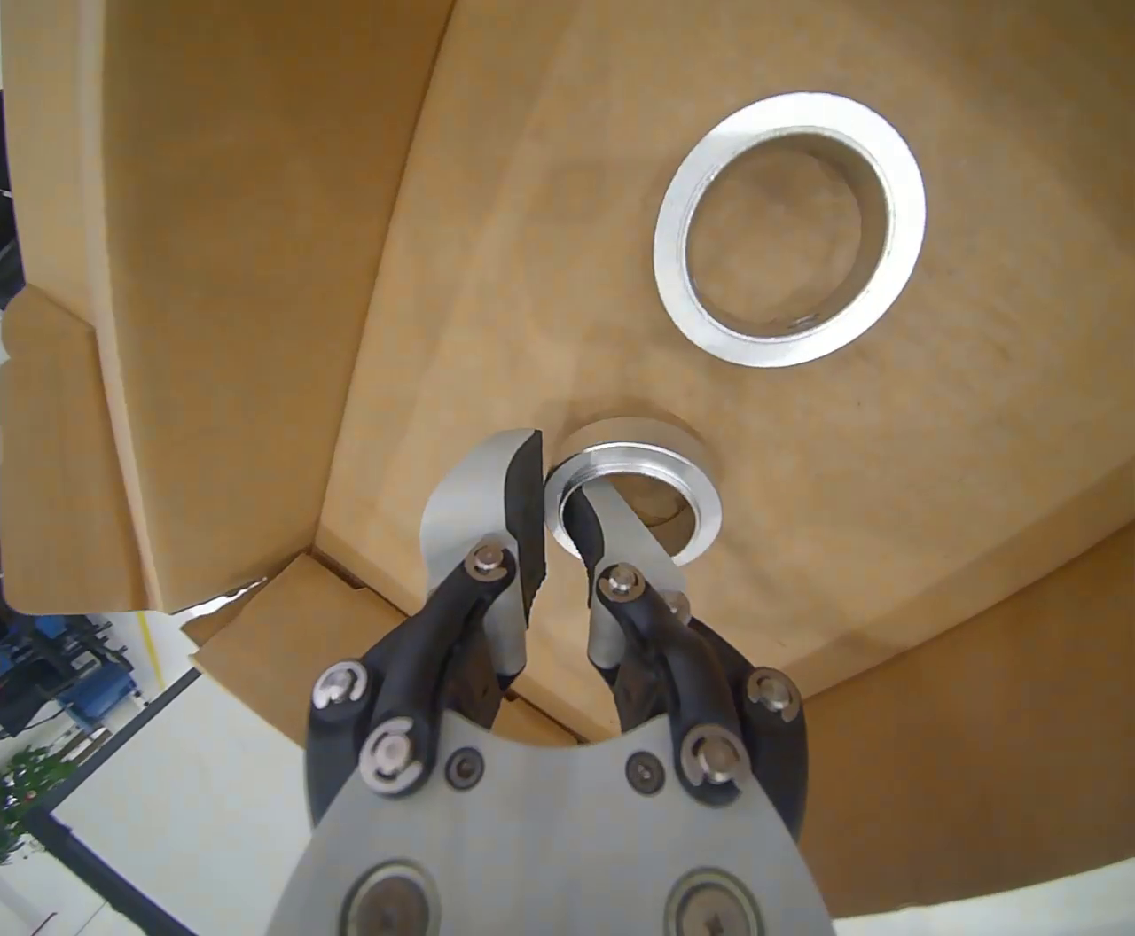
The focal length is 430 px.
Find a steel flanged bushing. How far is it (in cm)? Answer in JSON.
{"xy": [833, 128], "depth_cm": 7.1}
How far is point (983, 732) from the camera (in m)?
0.09
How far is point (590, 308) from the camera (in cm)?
11.1
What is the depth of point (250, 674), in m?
0.17
